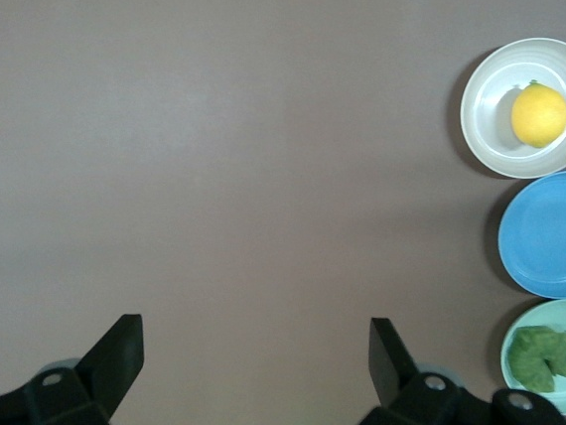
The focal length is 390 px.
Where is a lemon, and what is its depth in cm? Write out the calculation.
Position in the image: (538, 114)
Opposite edges: (518, 95), (559, 136)
Apparent span = √((559 − 518)² + (136 − 95)²) = 58 px
Real span ≈ 7.8 cm
Depth = focal length × real span ÷ apparent span = 390 × 7.8 ÷ 58 = 52.4 cm
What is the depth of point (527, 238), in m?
0.59
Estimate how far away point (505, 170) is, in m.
0.57
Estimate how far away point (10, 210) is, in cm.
63.3
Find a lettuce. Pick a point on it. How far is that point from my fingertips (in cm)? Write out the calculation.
Where the fingertips would meet: at (256, 336), depth ≈ 16.4 cm
Lettuce: at (544, 355), depth ≈ 60.1 cm
Forward = object depth − fingertip depth = 60.1 − 16.4 = 43.7 cm
Right of the fingertips ≈ 42.5 cm
Down from the fingertips ≈ 19.8 cm
Distance = √(forward² + right² + down²) = √(43.7² + 42.5² + 19.8²) = 64.1 cm
